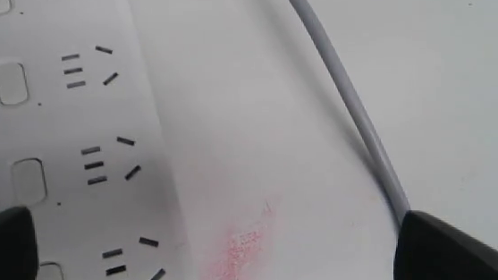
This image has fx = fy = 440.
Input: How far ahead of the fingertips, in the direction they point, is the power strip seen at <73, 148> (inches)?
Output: 2.6 in
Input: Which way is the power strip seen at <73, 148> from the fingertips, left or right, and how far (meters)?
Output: left: 0.056 m
